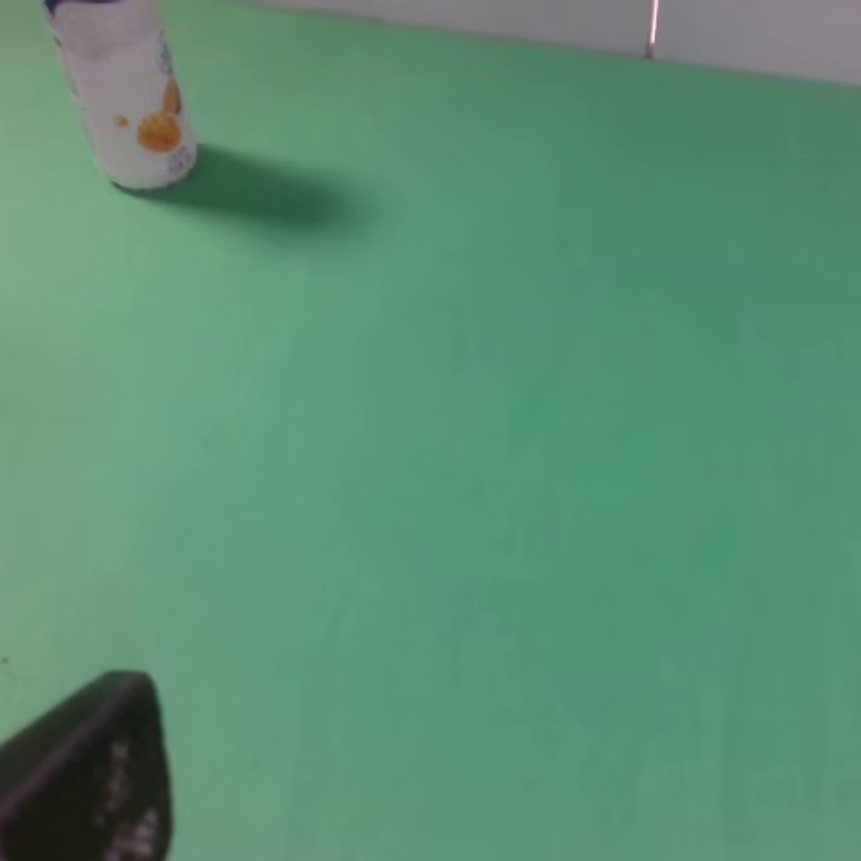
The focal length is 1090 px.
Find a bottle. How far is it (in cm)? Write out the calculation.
Location: (122, 90)
Edges: (78, 101), (174, 74)
Size in the image = √((174 - 78)² + (101 - 74)²) = 100 px
Actual size ≈ 4.6 cm
Depth = focal length · actual size / size in the image = 1090 · 4.6 / 100 = 50.1 cm
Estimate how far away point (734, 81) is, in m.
0.641
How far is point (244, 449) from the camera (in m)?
0.461
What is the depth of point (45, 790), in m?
0.087
